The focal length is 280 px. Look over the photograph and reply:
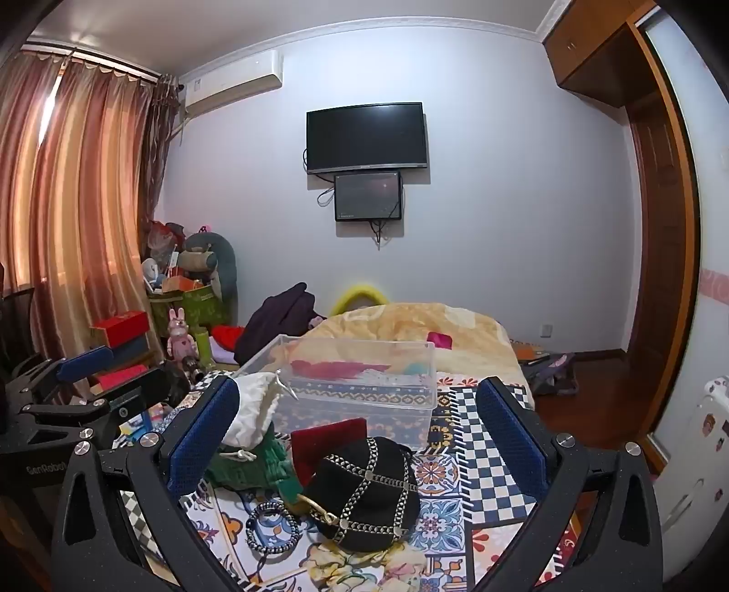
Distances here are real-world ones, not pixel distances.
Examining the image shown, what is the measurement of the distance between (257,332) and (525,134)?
1902 millimetres

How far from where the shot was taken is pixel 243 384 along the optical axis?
0.27 meters

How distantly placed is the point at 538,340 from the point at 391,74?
6.732ft

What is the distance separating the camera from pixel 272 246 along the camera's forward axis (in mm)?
1805

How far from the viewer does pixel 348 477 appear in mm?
190

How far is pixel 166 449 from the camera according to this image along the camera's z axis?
6.0 centimetres

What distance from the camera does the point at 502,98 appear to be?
128.6cm

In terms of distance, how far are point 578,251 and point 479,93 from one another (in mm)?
1225

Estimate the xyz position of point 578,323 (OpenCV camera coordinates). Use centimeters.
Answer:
(159.3, 14.9, 155.7)

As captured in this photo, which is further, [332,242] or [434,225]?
[332,242]

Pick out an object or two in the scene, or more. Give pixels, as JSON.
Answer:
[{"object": "clear box", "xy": [359, 387]}]

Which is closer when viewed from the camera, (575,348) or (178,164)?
(575,348)

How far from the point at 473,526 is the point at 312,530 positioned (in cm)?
14.9

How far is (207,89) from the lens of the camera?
144.0 cm

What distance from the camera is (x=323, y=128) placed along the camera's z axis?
1.49m

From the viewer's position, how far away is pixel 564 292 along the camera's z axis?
5.016ft

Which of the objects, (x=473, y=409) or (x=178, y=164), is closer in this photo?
(x=473, y=409)

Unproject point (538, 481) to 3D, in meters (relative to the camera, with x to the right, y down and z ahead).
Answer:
(0.053, 0.052, 0.057)
